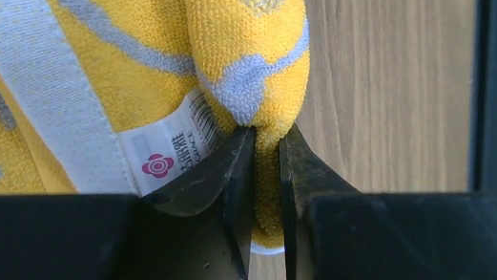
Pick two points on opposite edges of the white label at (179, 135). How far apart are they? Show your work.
Physical size ≈ 2.9 cm
Edges: (131, 165), (213, 116)
Apparent size = √((213 - 131)² + (165 - 116)²) = 96 px
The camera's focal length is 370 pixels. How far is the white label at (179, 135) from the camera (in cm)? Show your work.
Distance = focal length · physical size / apparent size = 370 · 2.9 / 96 = 11.2 cm
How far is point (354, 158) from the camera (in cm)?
19.5
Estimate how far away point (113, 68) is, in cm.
10.3
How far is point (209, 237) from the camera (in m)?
0.06
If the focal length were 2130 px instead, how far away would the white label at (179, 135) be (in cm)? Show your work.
Distance = focal length · physical size / apparent size = 2130 · 2.9 / 96 = 64.3 cm
